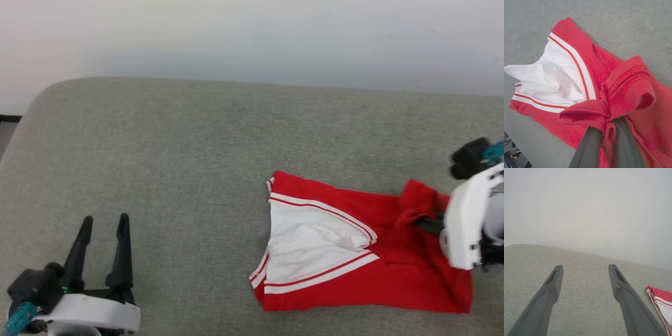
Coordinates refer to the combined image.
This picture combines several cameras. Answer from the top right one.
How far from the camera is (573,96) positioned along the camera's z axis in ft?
0.59

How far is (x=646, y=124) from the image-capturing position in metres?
0.13

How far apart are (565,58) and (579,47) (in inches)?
1.16

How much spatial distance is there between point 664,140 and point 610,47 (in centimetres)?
16.0

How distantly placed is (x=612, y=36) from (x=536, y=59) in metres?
0.17

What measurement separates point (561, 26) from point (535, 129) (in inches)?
8.09

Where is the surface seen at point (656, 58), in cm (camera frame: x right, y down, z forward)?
(10.6, -3.9, 16.6)

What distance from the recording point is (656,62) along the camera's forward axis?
16.4cm

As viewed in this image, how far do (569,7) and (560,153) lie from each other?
0.951 feet

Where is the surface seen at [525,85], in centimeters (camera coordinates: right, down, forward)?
(-10.3, 0.3, 21.0)

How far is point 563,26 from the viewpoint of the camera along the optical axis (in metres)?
0.23

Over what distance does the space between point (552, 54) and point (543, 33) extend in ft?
0.27

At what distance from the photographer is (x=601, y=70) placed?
176 mm

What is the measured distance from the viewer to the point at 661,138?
129 mm

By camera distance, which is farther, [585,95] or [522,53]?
[522,53]

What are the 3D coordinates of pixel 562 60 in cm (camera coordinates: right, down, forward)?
(-4.3, -4.0, 20.6)

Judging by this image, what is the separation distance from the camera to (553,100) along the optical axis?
19.9cm

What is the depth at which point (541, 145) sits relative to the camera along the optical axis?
226mm

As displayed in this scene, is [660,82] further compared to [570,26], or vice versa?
[570,26]

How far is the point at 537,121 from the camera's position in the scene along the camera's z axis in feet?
0.71
